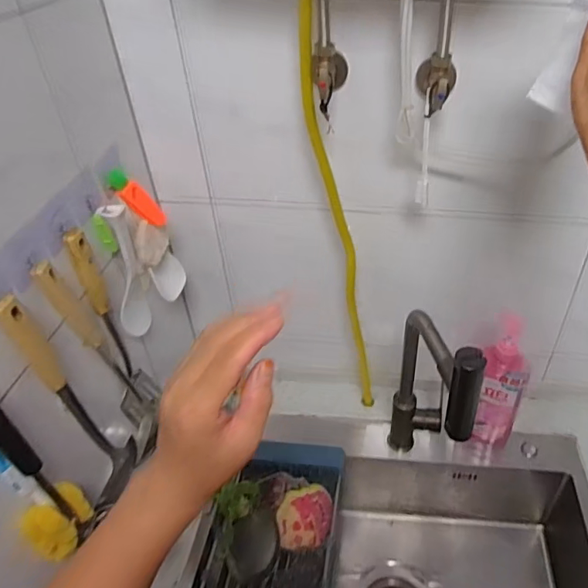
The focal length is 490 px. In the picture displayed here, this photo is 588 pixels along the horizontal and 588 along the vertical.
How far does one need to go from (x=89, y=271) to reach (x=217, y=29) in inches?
13.66

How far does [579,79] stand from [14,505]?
0.66 m

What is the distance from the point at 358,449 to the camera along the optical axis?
98.5 centimetres

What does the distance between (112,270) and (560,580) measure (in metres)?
0.93

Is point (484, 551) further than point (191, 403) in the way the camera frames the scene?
Yes

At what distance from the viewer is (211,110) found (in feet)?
2.32

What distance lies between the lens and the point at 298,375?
99.9 cm

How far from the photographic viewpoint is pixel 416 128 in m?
0.59

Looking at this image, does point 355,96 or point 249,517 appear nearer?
point 355,96

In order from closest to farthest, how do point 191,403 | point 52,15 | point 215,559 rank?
point 191,403
point 52,15
point 215,559

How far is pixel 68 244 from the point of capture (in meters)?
0.60

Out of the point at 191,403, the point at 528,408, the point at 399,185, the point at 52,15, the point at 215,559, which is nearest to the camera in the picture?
the point at 191,403

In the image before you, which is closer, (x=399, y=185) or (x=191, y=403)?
(x=191, y=403)

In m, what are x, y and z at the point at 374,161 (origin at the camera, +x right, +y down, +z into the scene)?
(0.121, -0.196, 0.698)

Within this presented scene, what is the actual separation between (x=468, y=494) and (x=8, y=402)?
31.06 inches

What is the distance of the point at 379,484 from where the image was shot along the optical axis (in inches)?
38.07

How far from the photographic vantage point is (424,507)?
37.78 inches

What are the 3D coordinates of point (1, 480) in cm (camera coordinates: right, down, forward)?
(-26.6, 17.1, 52.8)

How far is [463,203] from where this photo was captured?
2.304 ft

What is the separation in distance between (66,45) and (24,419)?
406 mm

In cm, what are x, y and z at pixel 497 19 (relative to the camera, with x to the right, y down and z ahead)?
(25.1, -33.9, 55.1)

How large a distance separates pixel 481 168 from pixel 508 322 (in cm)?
24.4

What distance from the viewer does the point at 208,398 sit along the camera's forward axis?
0.32 meters
